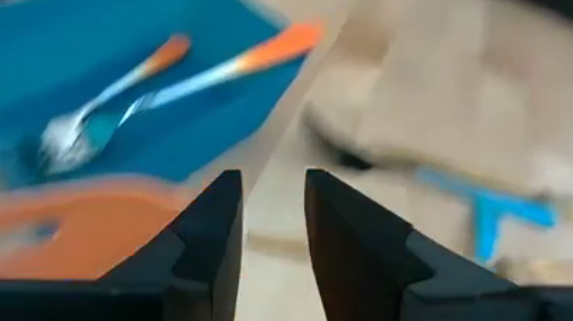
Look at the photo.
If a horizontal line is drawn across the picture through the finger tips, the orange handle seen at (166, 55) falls above it.
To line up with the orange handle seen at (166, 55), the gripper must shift left.
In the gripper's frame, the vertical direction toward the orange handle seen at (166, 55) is down.
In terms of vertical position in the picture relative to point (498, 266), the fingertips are further up.
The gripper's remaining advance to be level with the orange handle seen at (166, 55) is 23.8 cm.
